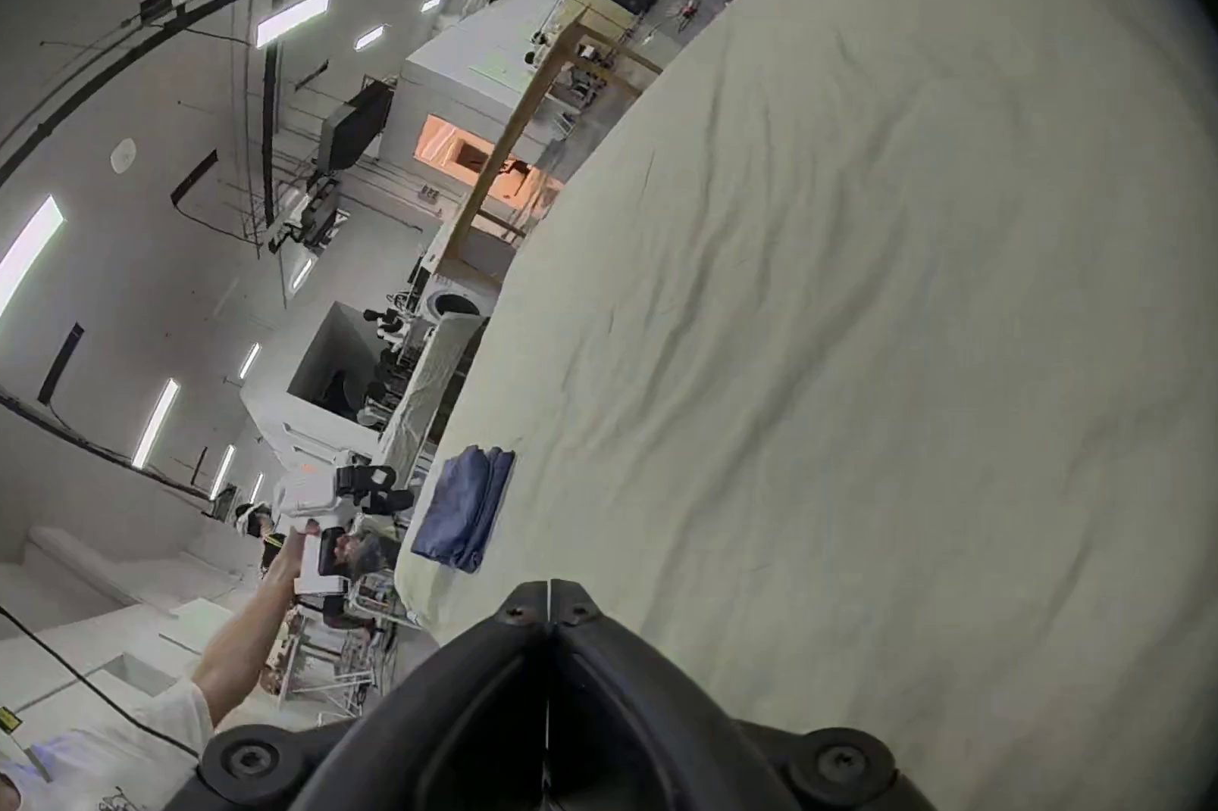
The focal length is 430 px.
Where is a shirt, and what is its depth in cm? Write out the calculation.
Position in the image: (462, 507)
Opposite edges: (441, 564), (480, 448)
Size in the image = √((480 − 441)² + (564 − 448)²) = 122 px
True size ≈ 16.2 cm
Depth = focal length × true size / size in the image = 430 × 16.2 / 122 = 57.1 cm
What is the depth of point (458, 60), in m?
5.516
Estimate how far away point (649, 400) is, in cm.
31.9
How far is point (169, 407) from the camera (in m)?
4.175
